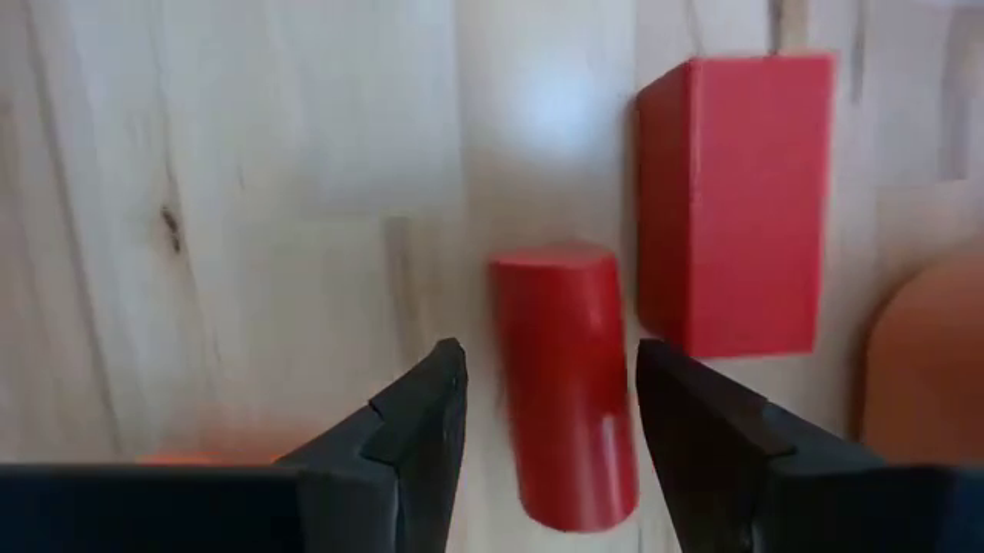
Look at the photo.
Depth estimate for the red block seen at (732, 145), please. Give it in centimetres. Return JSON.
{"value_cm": 10}
